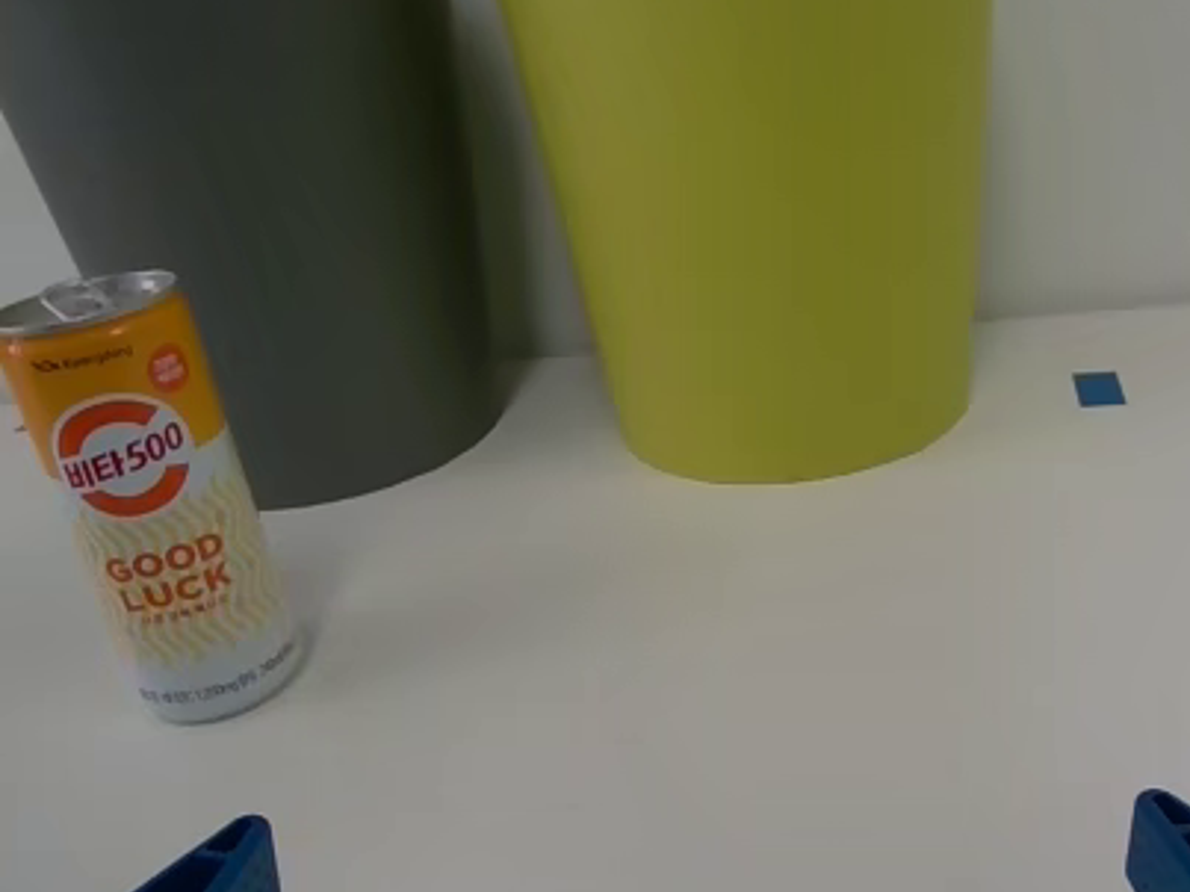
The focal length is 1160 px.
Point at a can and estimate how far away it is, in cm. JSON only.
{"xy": [152, 494], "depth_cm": 33.1}
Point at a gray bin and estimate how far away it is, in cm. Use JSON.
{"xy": [281, 190], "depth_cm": 44.5}
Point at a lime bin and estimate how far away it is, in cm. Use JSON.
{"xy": [769, 149], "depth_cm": 39.9}
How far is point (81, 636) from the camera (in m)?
0.432
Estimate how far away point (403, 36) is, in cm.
45.6
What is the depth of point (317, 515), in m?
0.503
